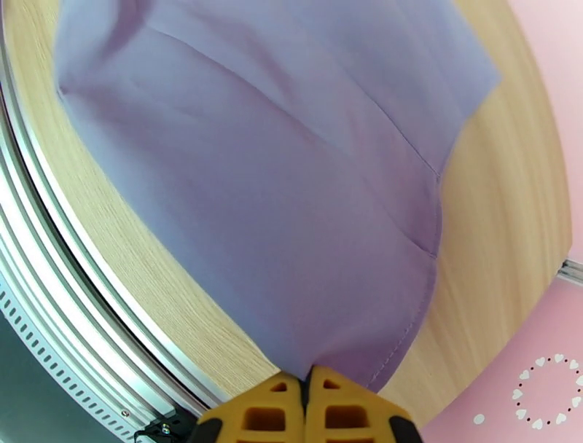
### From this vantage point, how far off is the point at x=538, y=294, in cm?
About 45.8 centimeters.

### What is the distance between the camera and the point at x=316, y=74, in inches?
Roughly 9.9 inches.

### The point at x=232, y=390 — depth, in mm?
It's about 288 millimeters away.

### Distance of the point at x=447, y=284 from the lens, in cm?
Somewhere near 35.1 centimeters.

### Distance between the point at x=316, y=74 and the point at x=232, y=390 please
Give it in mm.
Somewhere around 324 millimeters.

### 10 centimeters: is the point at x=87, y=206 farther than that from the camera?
Yes.

